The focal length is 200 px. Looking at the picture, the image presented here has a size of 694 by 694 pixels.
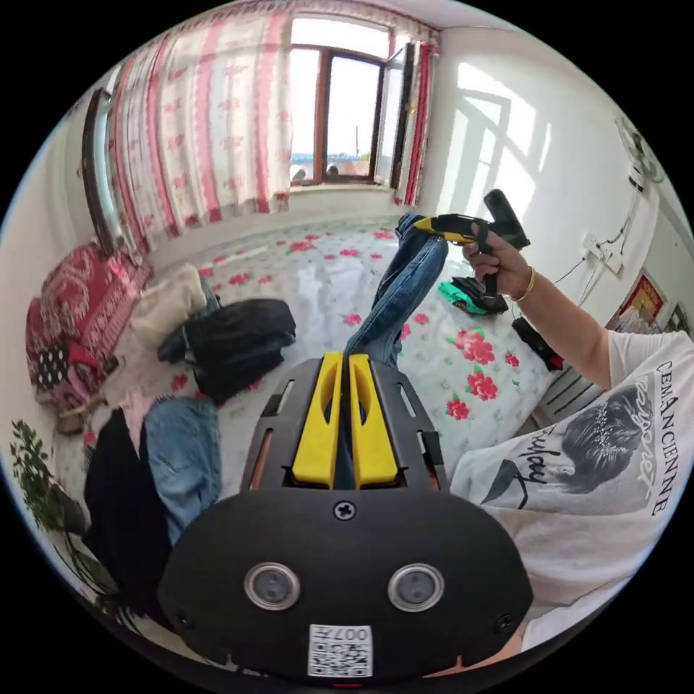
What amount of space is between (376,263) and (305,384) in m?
1.278

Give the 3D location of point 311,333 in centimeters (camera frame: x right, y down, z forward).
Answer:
(-14.7, -7.7, 79.2)

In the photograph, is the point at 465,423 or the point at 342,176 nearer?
the point at 465,423

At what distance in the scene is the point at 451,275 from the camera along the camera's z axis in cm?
120.0

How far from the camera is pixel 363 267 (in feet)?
3.823

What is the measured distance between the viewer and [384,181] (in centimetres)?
151.8

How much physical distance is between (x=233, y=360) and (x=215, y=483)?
359 millimetres

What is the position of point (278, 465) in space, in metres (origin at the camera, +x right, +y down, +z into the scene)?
(-0.024, 0.039, 0.061)

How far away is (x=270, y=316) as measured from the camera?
2.097 ft

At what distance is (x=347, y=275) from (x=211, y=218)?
3.854 ft

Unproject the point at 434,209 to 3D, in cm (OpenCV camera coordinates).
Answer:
(86.3, -146.0, 165.8)

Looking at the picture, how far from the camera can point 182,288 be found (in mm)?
590

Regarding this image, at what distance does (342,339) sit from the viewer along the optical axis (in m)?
0.771

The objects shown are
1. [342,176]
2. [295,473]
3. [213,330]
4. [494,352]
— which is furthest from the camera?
[342,176]

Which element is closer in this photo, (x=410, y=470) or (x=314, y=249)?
(x=410, y=470)

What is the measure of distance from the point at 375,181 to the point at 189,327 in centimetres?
214.7

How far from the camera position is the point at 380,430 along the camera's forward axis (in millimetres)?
75

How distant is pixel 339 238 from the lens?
1.479m

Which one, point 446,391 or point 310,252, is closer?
point 446,391

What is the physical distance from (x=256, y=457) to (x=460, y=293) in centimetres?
111.1

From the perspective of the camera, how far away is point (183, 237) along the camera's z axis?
1.099 m

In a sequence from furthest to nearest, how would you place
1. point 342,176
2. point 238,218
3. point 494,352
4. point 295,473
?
point 342,176, point 238,218, point 494,352, point 295,473

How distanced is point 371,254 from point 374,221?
0.851m
